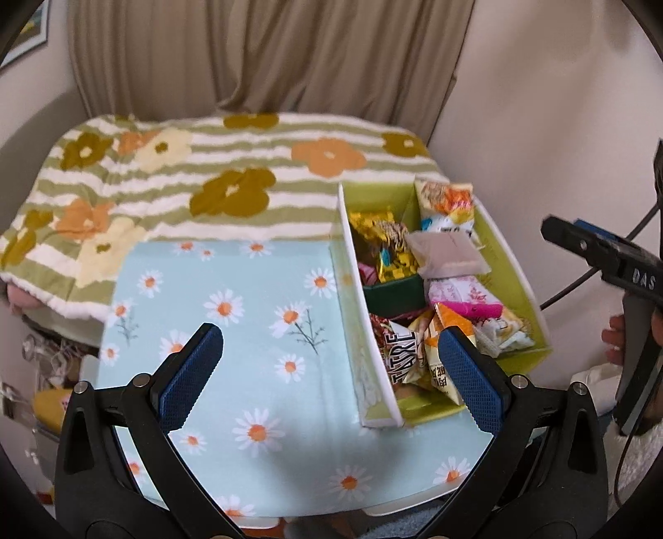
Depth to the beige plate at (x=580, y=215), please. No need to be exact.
No beige plate in view, so I can't say.
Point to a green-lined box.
(x=515, y=268)
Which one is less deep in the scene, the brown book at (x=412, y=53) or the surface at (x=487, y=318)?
I can't find the brown book in this picture.
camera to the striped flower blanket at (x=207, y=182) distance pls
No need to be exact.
It's about 77 cm away.
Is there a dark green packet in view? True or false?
true
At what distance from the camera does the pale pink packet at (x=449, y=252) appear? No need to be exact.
30 cm.
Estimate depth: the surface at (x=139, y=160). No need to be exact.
I'd estimate 80 cm.
